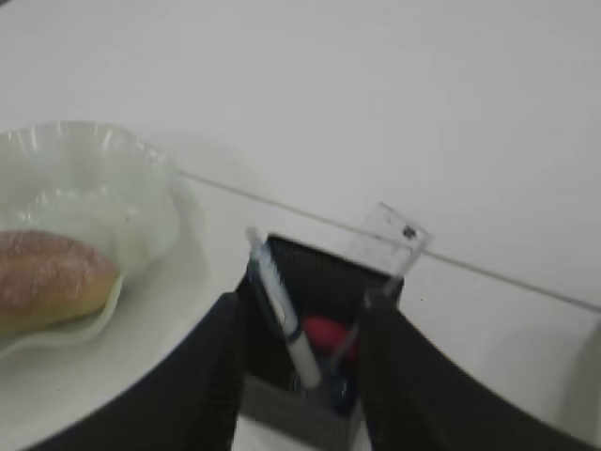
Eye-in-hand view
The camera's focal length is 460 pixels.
Query: Work out how far left or right the pen holder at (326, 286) is from the claw.
Result: 1.7 centimeters right
Query: How far does the pen holder lie from the point of view of this shot?
Result: 24.9 centimeters
